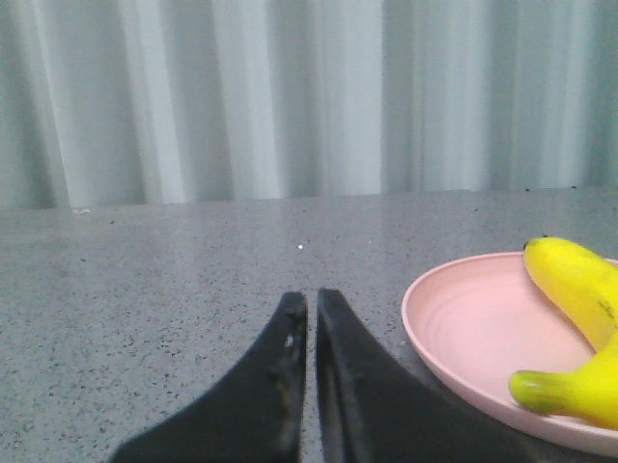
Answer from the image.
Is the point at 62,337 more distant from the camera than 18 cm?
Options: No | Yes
Yes
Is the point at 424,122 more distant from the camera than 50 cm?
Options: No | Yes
Yes
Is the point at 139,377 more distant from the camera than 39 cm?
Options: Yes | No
No
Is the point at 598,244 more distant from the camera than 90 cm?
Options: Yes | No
No
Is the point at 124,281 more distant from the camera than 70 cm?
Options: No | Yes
No
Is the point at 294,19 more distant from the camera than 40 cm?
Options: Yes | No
Yes
